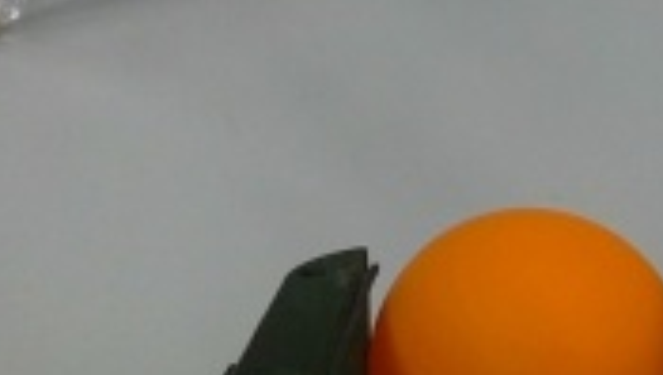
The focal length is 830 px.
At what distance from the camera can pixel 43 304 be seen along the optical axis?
0.204 m

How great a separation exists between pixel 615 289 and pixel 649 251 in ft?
0.466

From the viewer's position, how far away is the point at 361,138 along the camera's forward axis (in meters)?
0.232

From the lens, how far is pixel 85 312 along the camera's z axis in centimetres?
20.3

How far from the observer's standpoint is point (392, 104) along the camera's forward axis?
9.40 inches

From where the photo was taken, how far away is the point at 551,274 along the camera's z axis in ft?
0.261

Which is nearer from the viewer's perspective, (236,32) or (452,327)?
(452,327)

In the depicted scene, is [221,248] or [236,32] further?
[236,32]

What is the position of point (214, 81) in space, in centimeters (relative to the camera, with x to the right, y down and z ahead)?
(-3.2, -2.9, 24.3)

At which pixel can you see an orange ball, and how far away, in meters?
[532,369], 0.075 meters

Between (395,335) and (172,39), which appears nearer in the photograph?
(395,335)

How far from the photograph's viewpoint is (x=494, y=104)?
23.9 cm

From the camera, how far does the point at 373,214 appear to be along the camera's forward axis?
21.8 centimetres

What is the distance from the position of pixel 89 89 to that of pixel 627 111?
0.501 feet

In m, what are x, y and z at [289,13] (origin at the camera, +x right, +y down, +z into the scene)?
(-0.011, -0.052, 0.259)

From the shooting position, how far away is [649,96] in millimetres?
241

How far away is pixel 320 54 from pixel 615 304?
18.0 cm

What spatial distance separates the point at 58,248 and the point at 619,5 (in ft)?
0.598
